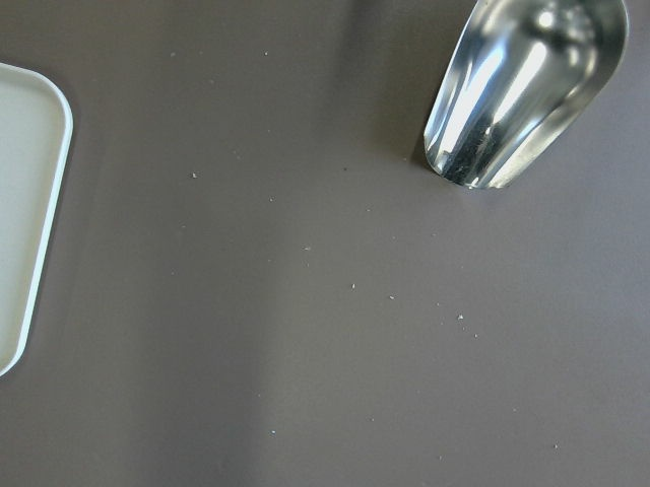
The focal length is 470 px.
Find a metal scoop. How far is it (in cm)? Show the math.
Pixel: (523, 86)
Edge pixels: (452, 54), (582, 110)
Apparent size = √((582 − 452)² + (110 − 54)²) = 142 px
True size ≈ 9.1 cm
Distance from the camera = focal length × true size / apparent size = 470 × 9.1 / 142 = 30.1 cm
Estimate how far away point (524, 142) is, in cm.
30.6
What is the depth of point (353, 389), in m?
0.34
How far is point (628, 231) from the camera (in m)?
0.34
